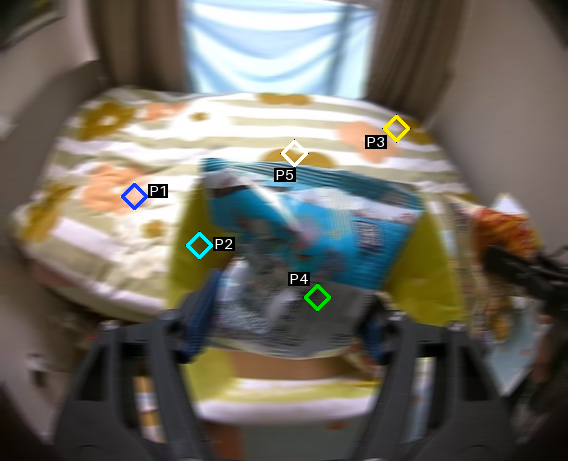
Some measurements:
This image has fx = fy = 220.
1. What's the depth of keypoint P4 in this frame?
The depth is 0.073 m.
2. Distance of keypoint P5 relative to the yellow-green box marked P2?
It comes to 0.602 m.
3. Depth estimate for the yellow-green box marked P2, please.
About 0.245 m.
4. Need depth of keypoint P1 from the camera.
About 0.583 m.
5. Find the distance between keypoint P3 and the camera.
I'd say 0.974 m.
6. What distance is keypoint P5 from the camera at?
It's roughly 0.769 m from the lens.
